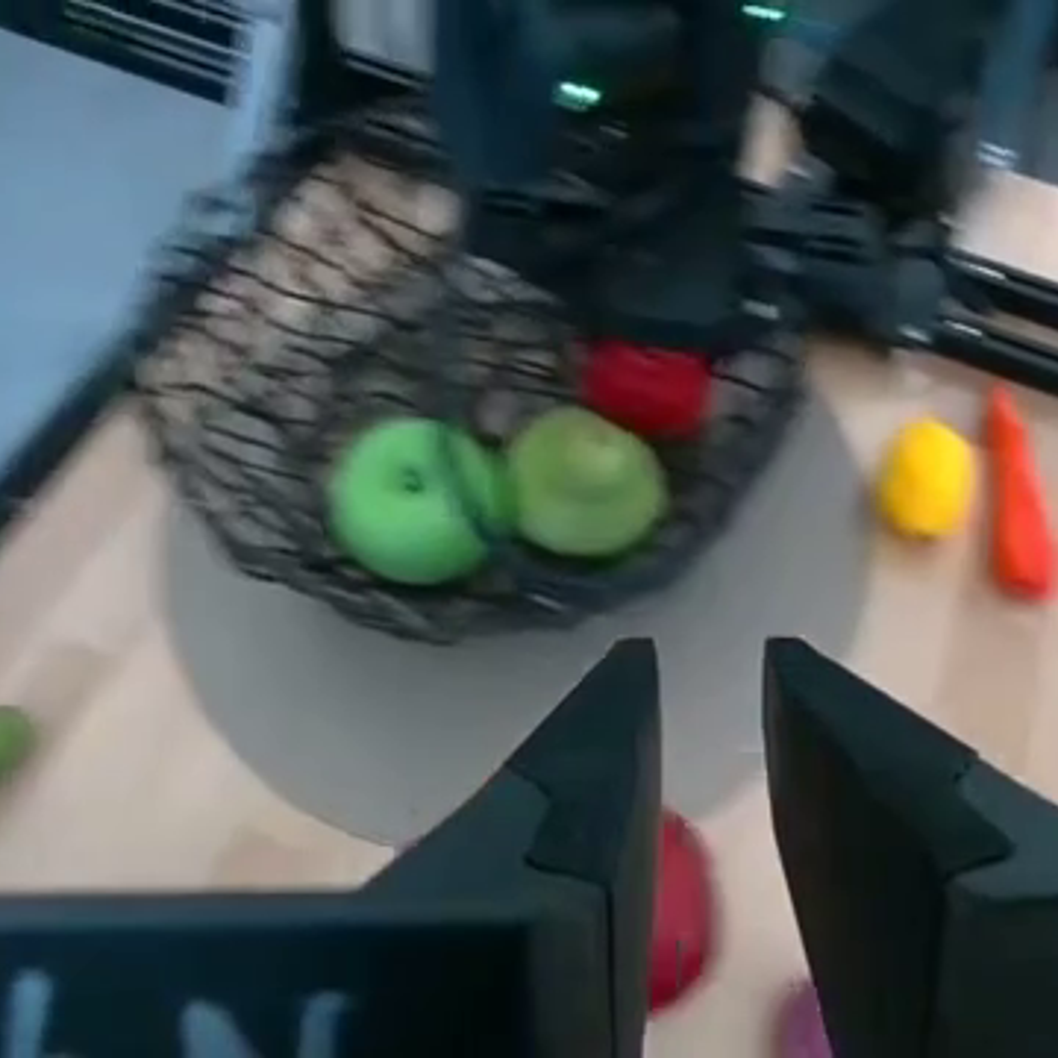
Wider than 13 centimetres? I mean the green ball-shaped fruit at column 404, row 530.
Nope.
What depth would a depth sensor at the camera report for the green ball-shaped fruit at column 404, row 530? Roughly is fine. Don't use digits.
Forty-two centimetres.
